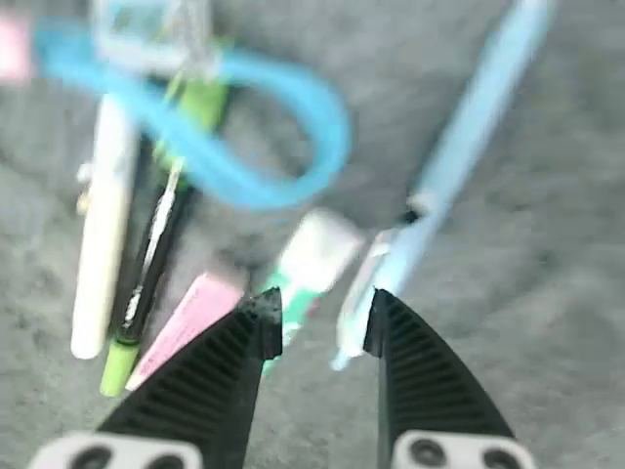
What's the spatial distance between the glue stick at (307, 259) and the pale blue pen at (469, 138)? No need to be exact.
7 cm
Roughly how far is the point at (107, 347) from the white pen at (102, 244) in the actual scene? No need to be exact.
5 cm
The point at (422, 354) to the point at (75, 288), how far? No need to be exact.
13 cm
